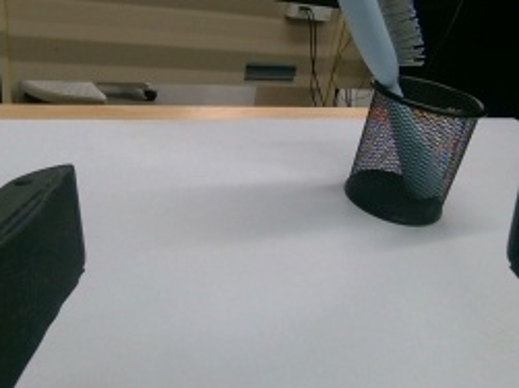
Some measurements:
With col = int(2 * x / width), which index would the cup get, column 1 or column 0?
(A) column 0 (B) column 1
(B) column 1

Does the cup lie within pixel columns 0 to width / 2?
(A) yes (B) no
(B) no

